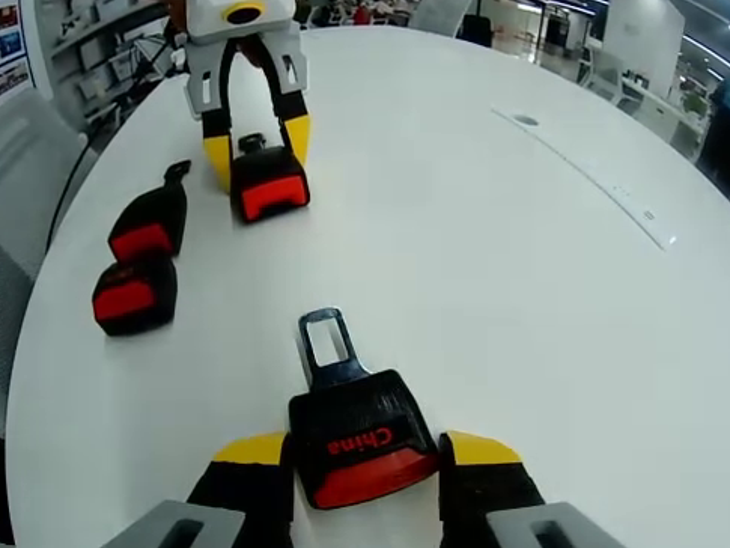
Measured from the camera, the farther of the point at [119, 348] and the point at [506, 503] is the point at [119, 348].
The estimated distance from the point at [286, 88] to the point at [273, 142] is ten centimetres.
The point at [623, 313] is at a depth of sixteen centimetres.
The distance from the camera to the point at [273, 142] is thirty-one centimetres.
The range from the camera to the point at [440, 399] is thirteen centimetres.
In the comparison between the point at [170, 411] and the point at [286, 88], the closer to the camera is the point at [170, 411].
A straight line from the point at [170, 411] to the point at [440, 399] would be thirteen centimetres long.
